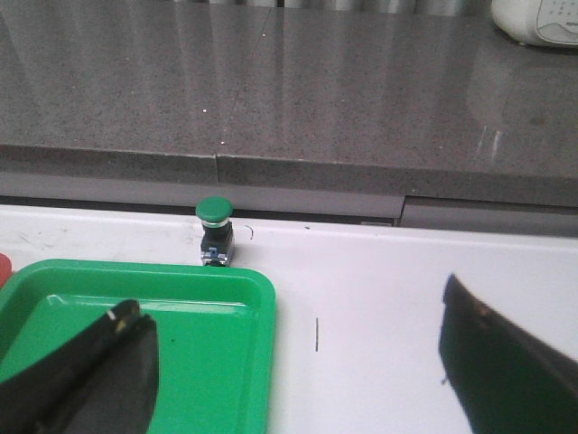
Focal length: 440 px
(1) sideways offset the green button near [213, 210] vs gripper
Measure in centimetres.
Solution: left 8.1
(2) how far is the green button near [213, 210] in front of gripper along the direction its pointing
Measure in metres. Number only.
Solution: 0.332
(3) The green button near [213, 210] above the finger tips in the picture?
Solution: yes
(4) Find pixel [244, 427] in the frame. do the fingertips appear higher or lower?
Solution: higher
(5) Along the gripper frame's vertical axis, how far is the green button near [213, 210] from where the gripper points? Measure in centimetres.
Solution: down 9.4
